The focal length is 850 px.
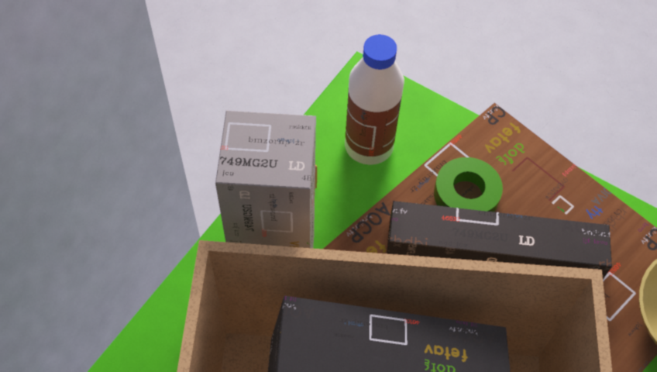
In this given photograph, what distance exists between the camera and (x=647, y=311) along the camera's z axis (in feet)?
2.564

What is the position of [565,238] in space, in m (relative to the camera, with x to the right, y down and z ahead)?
(0.220, 0.049, 0.790)

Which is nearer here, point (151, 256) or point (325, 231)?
point (325, 231)

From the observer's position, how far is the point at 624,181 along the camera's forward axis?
196.5 cm

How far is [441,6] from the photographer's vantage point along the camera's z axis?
2.231m

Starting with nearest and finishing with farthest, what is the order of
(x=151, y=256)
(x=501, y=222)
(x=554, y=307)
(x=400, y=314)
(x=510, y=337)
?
1. (x=400, y=314)
2. (x=554, y=307)
3. (x=510, y=337)
4. (x=501, y=222)
5. (x=151, y=256)

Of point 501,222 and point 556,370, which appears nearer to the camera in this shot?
point 556,370

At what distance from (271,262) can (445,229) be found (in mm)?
214

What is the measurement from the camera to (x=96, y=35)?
1112 millimetres

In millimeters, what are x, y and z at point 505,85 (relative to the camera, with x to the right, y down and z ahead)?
(437, -248, 2102)

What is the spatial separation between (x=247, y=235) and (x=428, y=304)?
157mm

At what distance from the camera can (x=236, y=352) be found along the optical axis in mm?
766

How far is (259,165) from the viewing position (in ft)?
2.080

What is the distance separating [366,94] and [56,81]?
0.493m

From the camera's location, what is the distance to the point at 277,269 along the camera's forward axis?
65.1cm

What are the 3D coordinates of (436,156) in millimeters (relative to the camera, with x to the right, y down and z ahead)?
(112, -31, 883)

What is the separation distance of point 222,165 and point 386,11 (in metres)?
1.661

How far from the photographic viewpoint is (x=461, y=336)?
629 millimetres

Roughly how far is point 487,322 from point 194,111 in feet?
4.709

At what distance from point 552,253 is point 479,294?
14.9cm

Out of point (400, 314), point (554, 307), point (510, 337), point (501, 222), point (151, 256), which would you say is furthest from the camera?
point (151, 256)

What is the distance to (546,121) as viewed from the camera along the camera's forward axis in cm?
204.9
